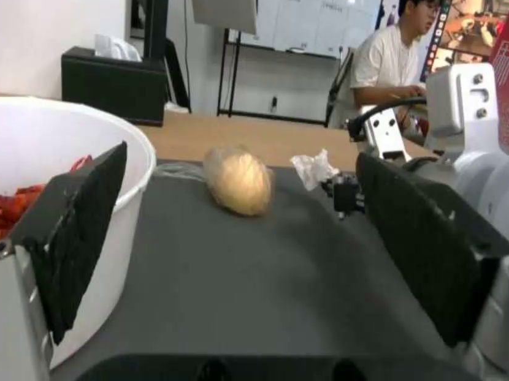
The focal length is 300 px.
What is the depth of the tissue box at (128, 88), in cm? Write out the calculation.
Actual span ≈ 20.1 cm
Edges: (62, 76), (165, 96)
Apparent span = √((165 - 62)² + (96 - 76)²) = 105 px
Depth = focal length · actual span / apparent span = 300 · 20.1 / 105 = 57.4 cm
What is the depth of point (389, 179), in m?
0.112
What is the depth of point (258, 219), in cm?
41.4
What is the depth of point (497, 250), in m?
0.079
